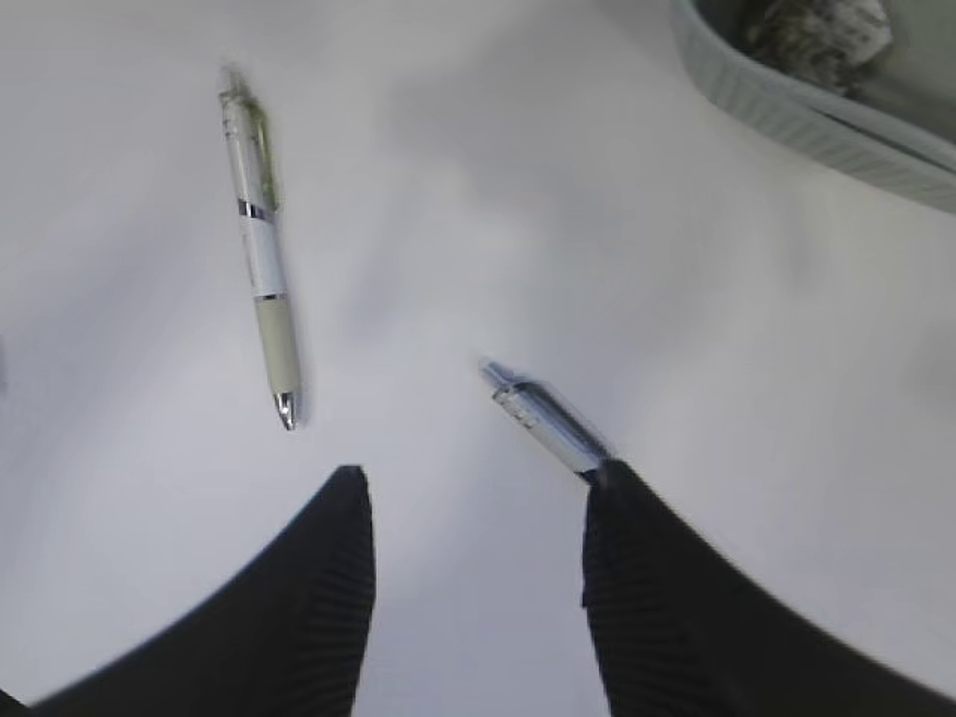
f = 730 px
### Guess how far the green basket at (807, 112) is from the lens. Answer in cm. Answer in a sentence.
The range from the camera to the green basket at (807, 112) is 18.9 centimetres.

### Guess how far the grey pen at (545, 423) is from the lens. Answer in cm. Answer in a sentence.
The range from the camera to the grey pen at (545, 423) is 28.0 centimetres.

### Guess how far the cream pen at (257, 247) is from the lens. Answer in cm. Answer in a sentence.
The range from the camera to the cream pen at (257, 247) is 29.6 centimetres.

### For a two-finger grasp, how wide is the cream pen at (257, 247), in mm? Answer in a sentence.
The cream pen at (257, 247) is approximately 14 millimetres in width.

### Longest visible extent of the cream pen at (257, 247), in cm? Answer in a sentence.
Along its longest axis, the cream pen at (257, 247) measures 14.9 centimetres.

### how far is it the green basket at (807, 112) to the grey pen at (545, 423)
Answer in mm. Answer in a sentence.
Measured in 3D, the distance from the green basket at (807, 112) to the grey pen at (545, 423) is 141 millimetres.

